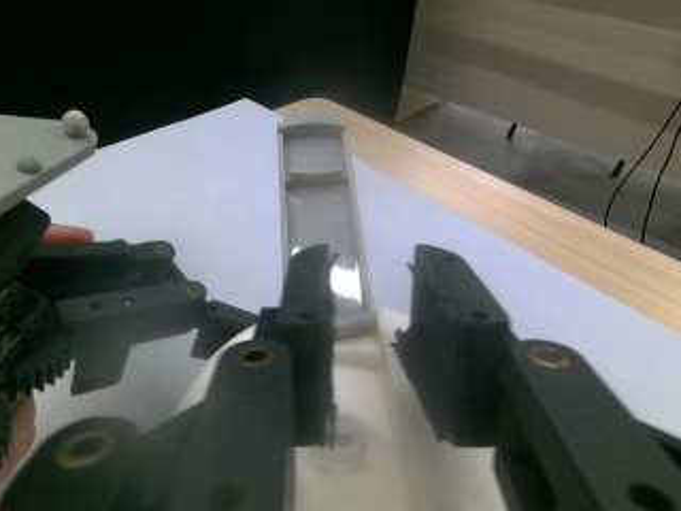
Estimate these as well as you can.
Q: What distance separates the surface at (194, 211) from the camera? In millimetres, please.
A: 349 millimeters
Q: Which is closer to where the photo was taken from, the surface at (473, 152) or the surface at (284, 345)?
A: the surface at (284, 345)
Q: closer one? the surface at (537, 297) / the surface at (7, 130)
A: the surface at (7, 130)
Q: The surface at (194, 211) from the surface at (473, 152), distance? In millimetres, please.
A: 1617 millimeters
Q: Distance from camera: which is greater, the surface at (658, 365) or the surface at (124, 324)?
A: the surface at (658, 365)
Q: Taking depth into account, what's the distance between the surface at (284, 345) and the surface at (537, 297)? In millimetres, please.
A: 254 millimeters
